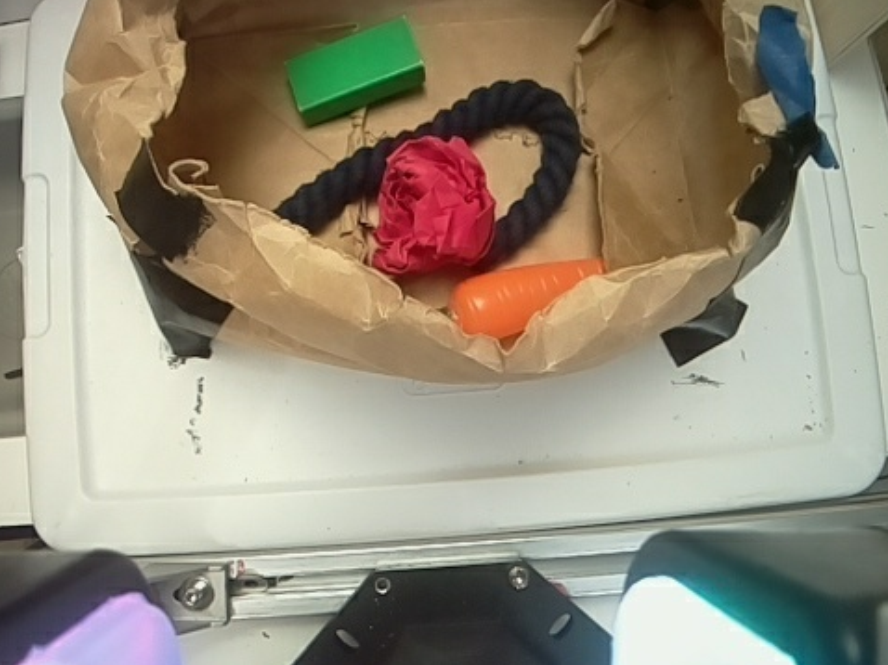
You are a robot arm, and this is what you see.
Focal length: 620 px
The length of the green block is about 0.062 m.
Width-wise, the green block comes in at 0.033 m.
The z-distance from the camera to the green block is 0.279 m.
The distance between the lens and the paper basket is 0.157 m.
